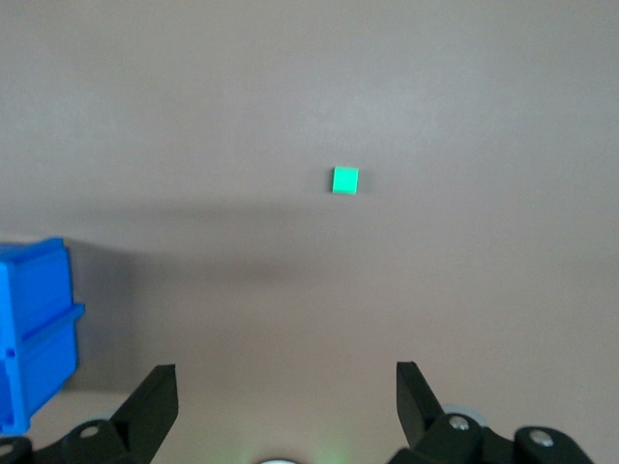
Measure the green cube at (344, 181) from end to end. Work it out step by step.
Actual size ≈ 3.9 cm
Edge pixels: (344, 193), (346, 167)
Size in the image = √((346 - 344)² + (193 - 167)²) = 26 px
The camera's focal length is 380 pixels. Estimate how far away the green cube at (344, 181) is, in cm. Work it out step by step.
Distance = focal length × actual size / size in the image = 380 × 3.9 / 26 = 57.0 cm
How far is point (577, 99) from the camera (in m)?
0.552
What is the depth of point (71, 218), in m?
0.605
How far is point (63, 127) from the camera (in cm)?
57.5
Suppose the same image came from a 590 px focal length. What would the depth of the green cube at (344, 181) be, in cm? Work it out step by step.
Distance = focal length × actual size / size in the image = 590 × 3.9 / 26 = 88.5 cm
